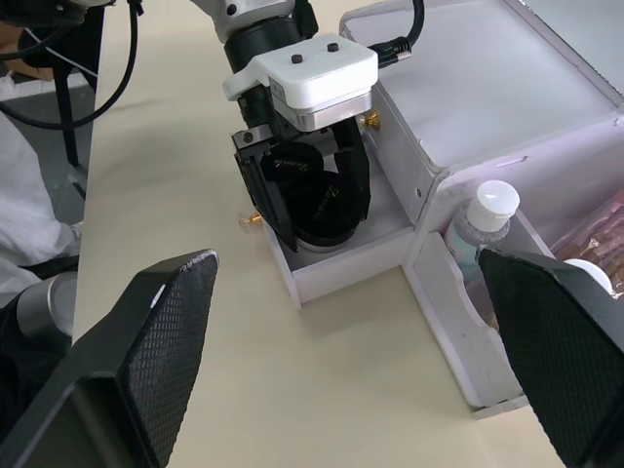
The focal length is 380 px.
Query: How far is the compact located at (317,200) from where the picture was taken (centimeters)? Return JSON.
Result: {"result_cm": 27.9}
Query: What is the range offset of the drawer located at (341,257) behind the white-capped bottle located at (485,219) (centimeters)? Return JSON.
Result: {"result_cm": 3.7}
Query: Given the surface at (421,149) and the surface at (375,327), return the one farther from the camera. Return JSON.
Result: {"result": "surface at (375,327)"}
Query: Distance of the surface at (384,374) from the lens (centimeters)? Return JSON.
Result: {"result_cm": 26.4}
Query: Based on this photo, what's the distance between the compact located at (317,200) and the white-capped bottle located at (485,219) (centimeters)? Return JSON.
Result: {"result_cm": 11.6}
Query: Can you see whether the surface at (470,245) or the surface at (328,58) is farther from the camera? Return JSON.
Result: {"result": "surface at (470,245)"}
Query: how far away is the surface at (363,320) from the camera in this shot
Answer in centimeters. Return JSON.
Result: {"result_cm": 28.4}
